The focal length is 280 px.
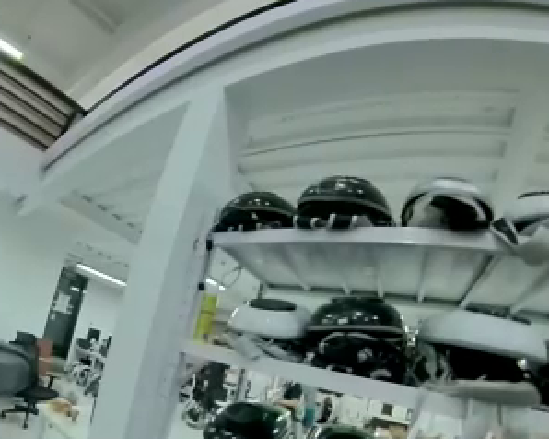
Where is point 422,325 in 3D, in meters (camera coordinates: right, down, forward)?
(0.475, 0.294, 0.808)

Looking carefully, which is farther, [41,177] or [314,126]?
[41,177]

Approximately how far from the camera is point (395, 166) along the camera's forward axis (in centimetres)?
201.0

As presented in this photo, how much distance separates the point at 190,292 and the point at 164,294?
104 mm

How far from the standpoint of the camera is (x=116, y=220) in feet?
10.978

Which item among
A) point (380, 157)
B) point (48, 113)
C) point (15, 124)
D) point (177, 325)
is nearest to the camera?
point (177, 325)

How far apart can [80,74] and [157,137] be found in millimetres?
4263

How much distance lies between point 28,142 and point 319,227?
3.349 meters

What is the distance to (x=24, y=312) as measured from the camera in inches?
111.31

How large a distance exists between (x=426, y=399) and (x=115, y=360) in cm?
100.0

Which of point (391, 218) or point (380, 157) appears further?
point (380, 157)

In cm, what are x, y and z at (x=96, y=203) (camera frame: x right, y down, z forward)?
(-213.3, -32.0, 309.1)

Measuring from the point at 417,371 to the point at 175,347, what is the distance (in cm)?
78.6

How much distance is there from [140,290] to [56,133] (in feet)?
10.222

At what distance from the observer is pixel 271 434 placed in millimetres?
826

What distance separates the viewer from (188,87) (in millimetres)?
1589

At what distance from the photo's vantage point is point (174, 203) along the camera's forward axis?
3.587 feet

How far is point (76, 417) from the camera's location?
3.806 feet

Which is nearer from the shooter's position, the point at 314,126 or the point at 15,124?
the point at 314,126

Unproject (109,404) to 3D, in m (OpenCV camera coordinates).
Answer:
(-0.579, 0.630, 0.714)

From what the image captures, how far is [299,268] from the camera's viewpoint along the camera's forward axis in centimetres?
118.1

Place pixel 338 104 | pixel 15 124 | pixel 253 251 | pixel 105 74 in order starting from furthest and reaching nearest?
1. pixel 105 74
2. pixel 15 124
3. pixel 338 104
4. pixel 253 251

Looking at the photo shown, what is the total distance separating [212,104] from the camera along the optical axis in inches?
53.52
